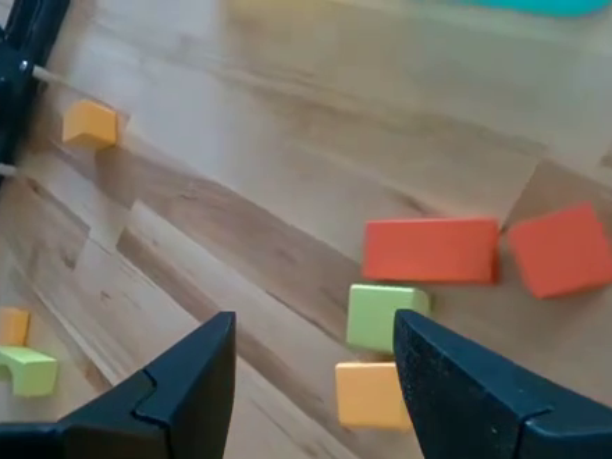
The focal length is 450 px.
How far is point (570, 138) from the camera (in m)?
0.200
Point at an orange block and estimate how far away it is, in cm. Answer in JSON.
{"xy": [91, 125], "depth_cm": 37.0}
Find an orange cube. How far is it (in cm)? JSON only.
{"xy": [367, 394], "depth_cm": 20.7}
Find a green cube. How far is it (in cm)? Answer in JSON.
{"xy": [383, 312], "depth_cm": 20.7}
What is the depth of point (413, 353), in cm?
9.1
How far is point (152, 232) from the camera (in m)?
0.347
